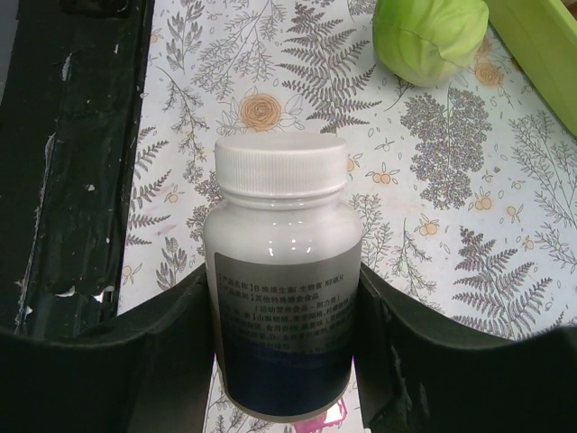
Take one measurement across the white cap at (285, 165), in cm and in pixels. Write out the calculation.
Real size ≈ 3.6 cm
Opposite edges: (215, 165), (346, 165)
Size in pixels = 346 - 215 = 131 px
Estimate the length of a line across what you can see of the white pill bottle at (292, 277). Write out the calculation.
Real size ≈ 4.5 cm
Opposite edges: (207, 277), (358, 277)
Size in pixels = 358 - 207 = 151 px
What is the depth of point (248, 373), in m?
0.11
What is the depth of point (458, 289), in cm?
30.4
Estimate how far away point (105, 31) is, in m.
0.36
